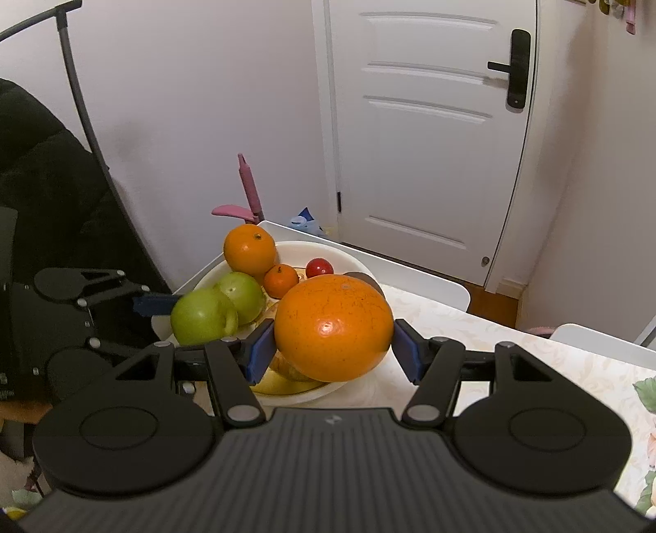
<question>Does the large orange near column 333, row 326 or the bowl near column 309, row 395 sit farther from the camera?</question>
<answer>bowl</answer>
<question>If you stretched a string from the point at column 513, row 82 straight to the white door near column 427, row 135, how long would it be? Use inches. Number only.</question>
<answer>15.9</answer>
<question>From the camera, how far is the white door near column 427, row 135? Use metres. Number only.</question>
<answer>1.068</answer>
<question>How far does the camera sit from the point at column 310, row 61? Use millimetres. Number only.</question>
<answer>1047</answer>
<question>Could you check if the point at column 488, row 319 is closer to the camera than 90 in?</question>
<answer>Yep.</answer>
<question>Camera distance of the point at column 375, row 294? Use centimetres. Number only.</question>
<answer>13.5</answer>
